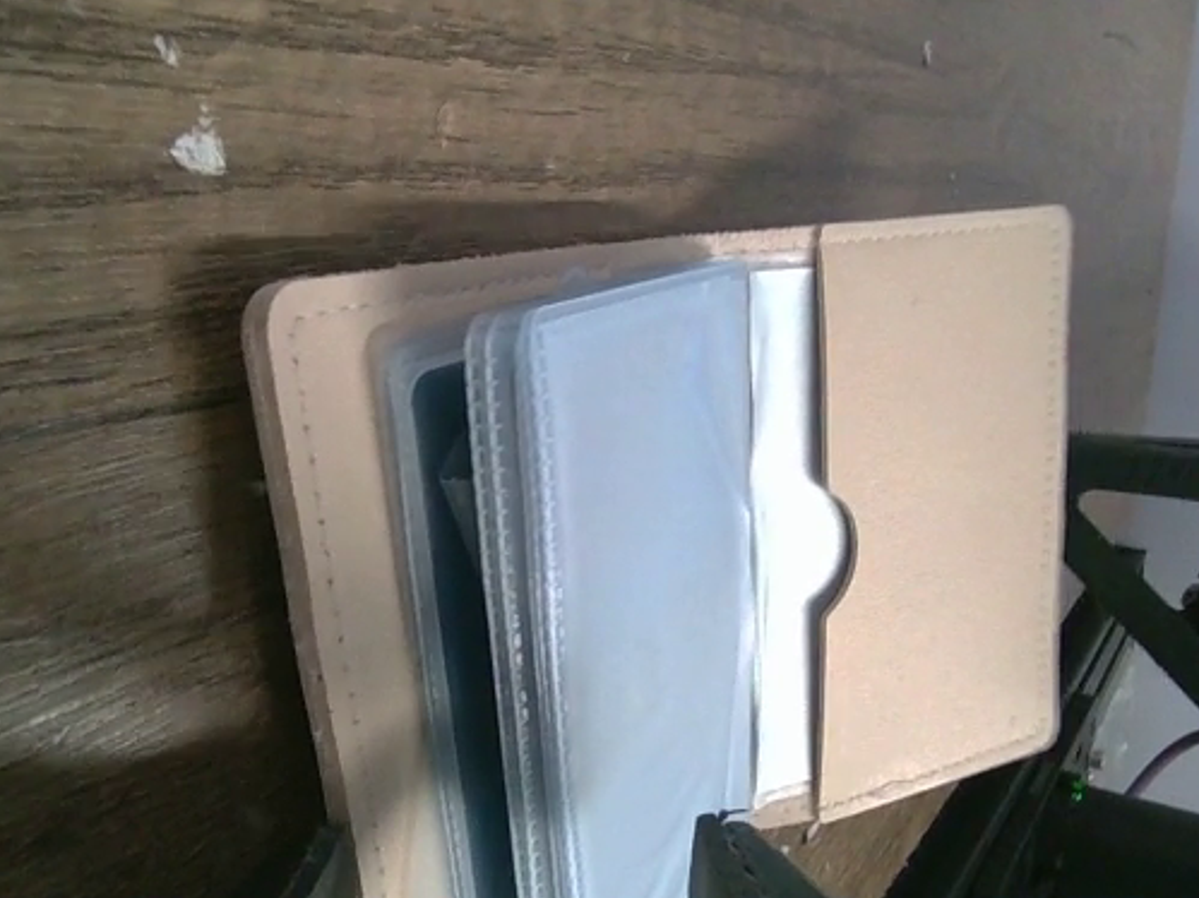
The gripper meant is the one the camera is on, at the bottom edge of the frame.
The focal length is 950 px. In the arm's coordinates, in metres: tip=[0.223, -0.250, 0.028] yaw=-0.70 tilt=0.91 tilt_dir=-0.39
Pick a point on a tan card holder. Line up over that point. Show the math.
Tan card holder: pixel (938, 308)
Spot straight below the gripper: (428, 839)
Gap right in the picture ~ 0.100 m
Gap up in the picture ~ 0.060 m
Picture right, in the arm's axes = (cos(yaw), sin(yaw)) = (cos(-0.70), sin(-0.70)) = (0.765, -0.644)
Picture up, in the arm's axes = (-sin(yaw), cos(yaw)) = (0.644, 0.765)
Move = gap right * picture right + gap up * picture up = 0.100 * (0.765, -0.644) + 0.060 * (0.644, 0.765) = (0.115, -0.019) m
Target = tip + move = (0.223, -0.250) + (0.115, -0.019) = (0.338, -0.269) m
Length of the move = sqrt(0.115**2 + (-0.019)**2) = 0.117 m
Lined up to begin with (within 0.02 m)? 0.117 >= 0.02, so no
